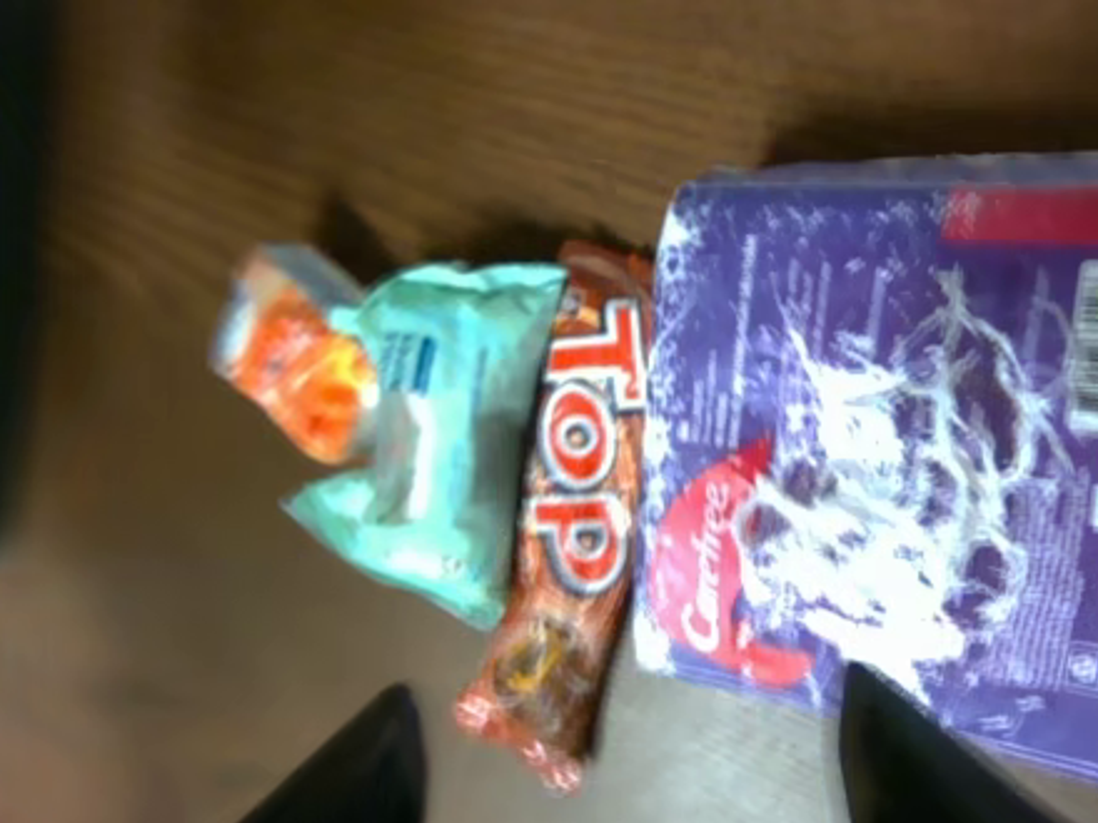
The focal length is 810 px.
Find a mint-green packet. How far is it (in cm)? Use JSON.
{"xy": [412, 514], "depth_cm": 25.7}
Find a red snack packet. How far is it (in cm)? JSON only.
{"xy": [525, 707], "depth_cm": 26.5}
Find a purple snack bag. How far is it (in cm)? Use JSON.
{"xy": [952, 325], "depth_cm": 16.4}
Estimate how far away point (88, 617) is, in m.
0.42
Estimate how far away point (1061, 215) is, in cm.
15.6
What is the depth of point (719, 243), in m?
0.19
